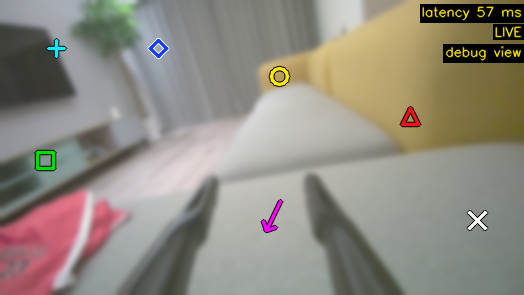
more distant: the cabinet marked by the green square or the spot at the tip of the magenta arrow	The cabinet marked by the green square
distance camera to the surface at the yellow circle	2.81 m
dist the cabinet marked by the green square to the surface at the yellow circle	2.54 m
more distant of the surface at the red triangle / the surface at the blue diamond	The surface at the blue diamond
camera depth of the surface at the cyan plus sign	2.39 m
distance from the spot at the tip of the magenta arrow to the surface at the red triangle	0.51 m
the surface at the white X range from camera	0.22 m
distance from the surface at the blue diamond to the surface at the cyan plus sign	1.49 m
